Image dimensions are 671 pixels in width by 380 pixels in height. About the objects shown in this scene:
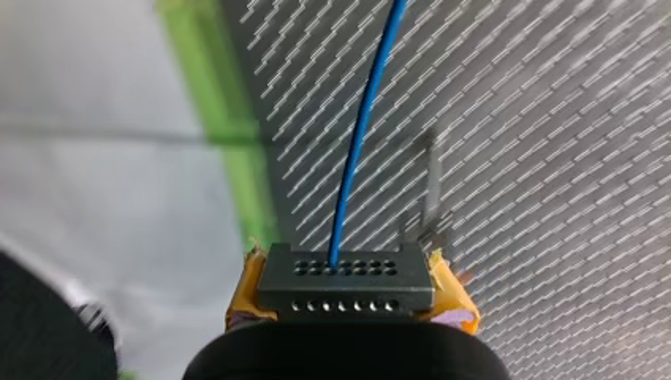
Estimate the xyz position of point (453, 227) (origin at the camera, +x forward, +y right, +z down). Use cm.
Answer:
(42.4, 10.3, 2.1)

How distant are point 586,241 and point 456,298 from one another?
13.10 inches

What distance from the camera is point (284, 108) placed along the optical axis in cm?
39.2

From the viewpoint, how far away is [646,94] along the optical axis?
0.324 meters

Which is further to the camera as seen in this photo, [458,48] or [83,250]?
[83,250]

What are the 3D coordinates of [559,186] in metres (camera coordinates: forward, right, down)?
(0.378, 0.175, -0.014)

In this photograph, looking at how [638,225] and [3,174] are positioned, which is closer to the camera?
[638,225]

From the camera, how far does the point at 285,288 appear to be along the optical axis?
0.115m

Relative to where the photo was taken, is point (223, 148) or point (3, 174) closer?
point (223, 148)

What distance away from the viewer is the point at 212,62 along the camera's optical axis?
383 mm

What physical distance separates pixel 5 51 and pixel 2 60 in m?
0.012

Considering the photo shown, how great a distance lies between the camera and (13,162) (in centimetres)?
51.4

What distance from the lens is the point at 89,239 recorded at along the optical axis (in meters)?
0.572

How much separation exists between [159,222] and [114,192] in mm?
54

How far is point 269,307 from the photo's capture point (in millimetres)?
117

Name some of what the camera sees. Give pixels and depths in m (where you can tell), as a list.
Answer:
- blue cable [360,143]
- dark connector block [345,274]: 0.123 m

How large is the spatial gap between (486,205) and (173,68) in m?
0.285

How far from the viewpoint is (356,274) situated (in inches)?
4.86
